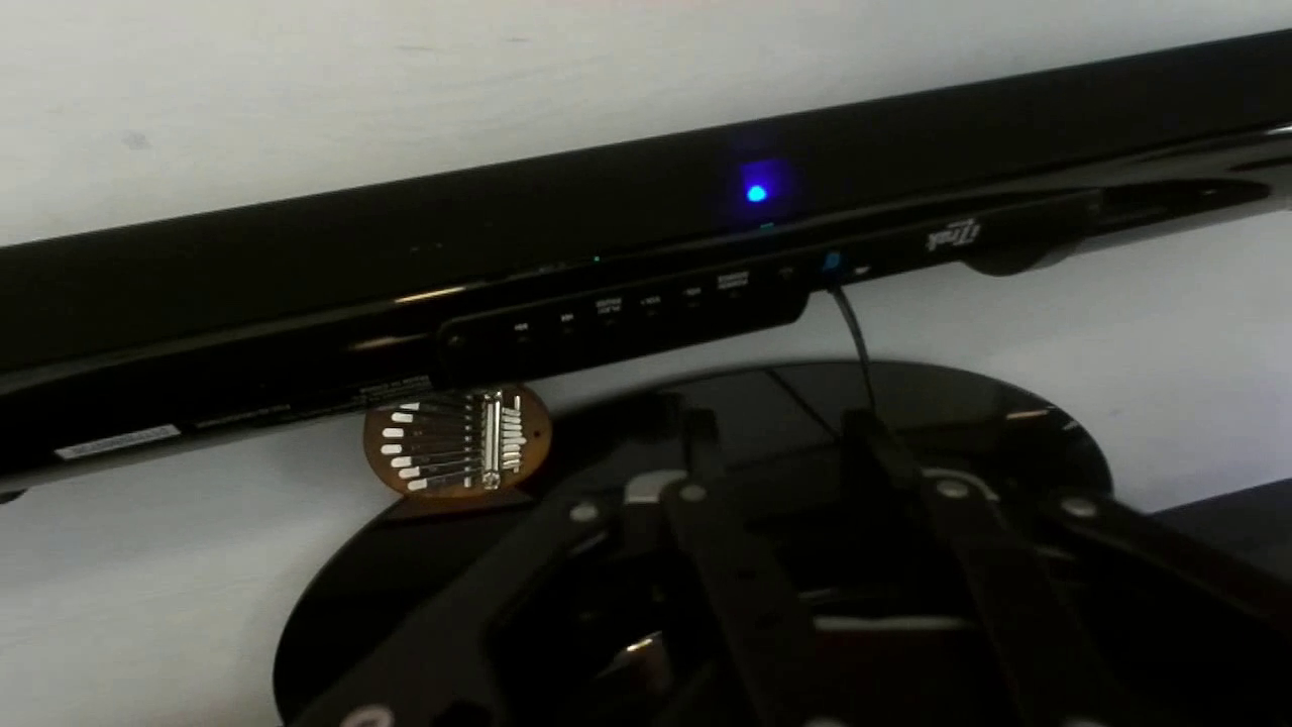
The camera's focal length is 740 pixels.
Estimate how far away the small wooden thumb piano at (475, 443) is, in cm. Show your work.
True span ≈ 7.0 cm
Endpoints: (365, 455), (552, 436)
Span in pixels = sqrt((552 - 365)^2 + (455 - 436)^2) = 188 px
Depth = focal length * true span / span in pixels = 740 * 7.0 / 188 = 27.6 cm
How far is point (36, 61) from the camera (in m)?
0.244
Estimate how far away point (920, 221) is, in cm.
22.9
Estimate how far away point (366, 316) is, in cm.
20.1
